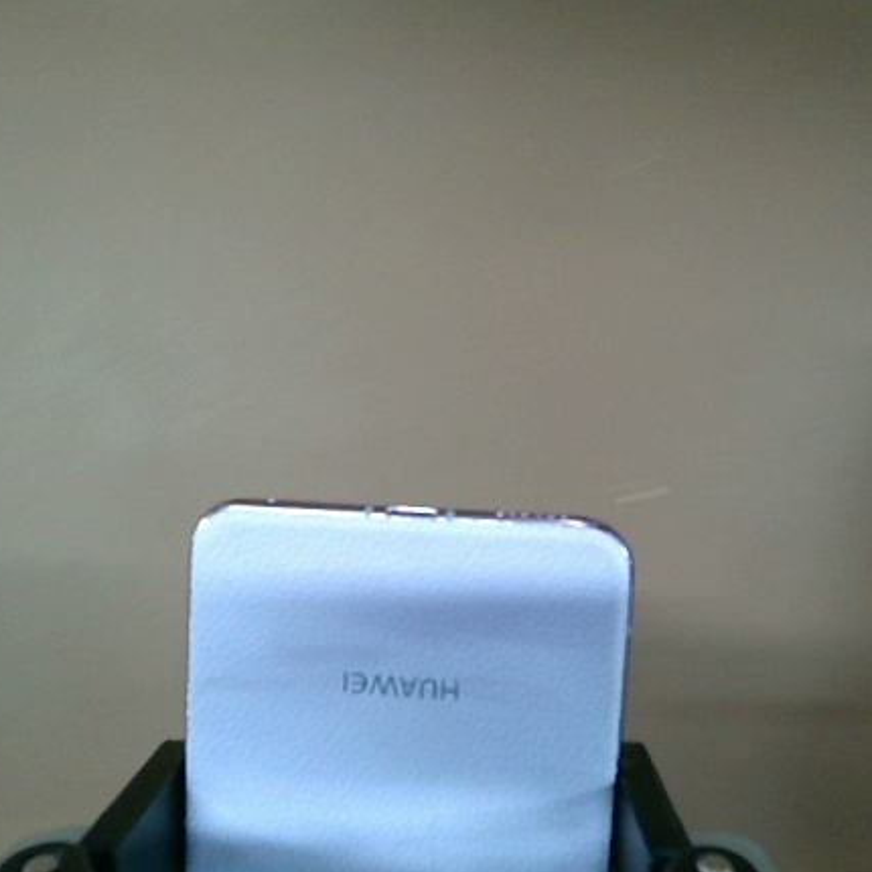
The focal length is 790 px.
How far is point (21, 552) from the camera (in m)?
0.285
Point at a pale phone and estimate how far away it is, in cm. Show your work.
Pixel: (404, 670)
Edge pixels: (187, 733), (619, 746)
Apparent size = sqrt((619 - 187)**2 + (746 - 733)**2) = 432 px
True size ~ 7.3 cm
Depth = focal length * true size / apparent size = 790 * 7.3 / 432 = 13.3 cm
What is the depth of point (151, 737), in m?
0.286
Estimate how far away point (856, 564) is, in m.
0.316
